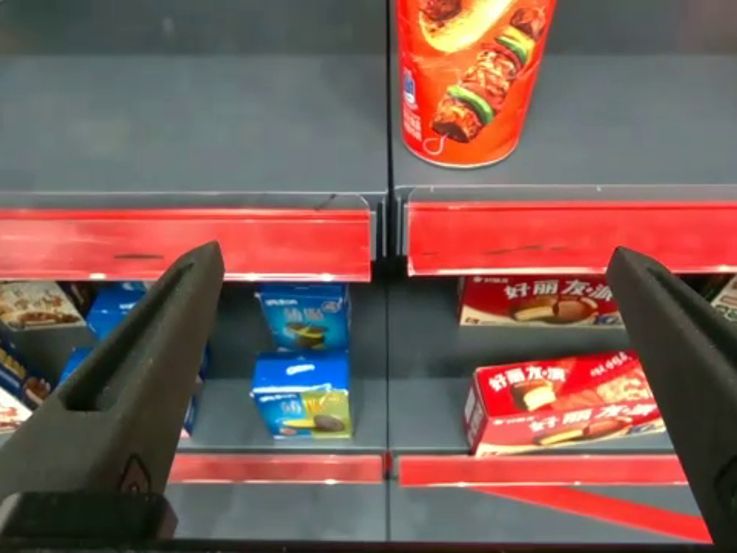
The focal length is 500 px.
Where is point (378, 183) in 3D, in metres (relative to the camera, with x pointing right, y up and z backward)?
(0.007, 0.056, -0.305)

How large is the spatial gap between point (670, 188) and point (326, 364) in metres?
0.342

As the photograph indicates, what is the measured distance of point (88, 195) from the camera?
11.36 inches

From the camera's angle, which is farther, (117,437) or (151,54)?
(151,54)

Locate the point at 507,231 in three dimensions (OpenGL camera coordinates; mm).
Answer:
(87, 28, -312)

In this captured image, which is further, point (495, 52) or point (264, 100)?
point (264, 100)

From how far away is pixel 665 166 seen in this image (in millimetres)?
309

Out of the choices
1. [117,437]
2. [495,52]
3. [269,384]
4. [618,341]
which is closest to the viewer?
[117,437]

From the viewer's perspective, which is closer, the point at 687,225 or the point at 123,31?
the point at 687,225

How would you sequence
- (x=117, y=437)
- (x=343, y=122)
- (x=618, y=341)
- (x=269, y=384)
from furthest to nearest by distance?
(x=618, y=341), (x=269, y=384), (x=343, y=122), (x=117, y=437)

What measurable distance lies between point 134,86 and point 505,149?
0.258 m

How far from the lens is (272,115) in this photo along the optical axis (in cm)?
33.7

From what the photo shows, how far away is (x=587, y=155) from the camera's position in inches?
12.59

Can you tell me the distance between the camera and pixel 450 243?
31.6cm

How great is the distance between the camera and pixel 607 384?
1.638 ft

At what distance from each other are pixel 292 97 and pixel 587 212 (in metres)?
0.209

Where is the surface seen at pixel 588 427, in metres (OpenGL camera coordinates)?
(0.235, -0.161, -0.528)

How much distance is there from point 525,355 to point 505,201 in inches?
14.92

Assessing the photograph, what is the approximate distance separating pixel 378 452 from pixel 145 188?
0.399 m

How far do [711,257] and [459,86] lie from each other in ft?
0.639

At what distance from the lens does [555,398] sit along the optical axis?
0.498 m

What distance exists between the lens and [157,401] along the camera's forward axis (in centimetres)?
8.8

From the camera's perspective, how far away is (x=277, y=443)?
565mm
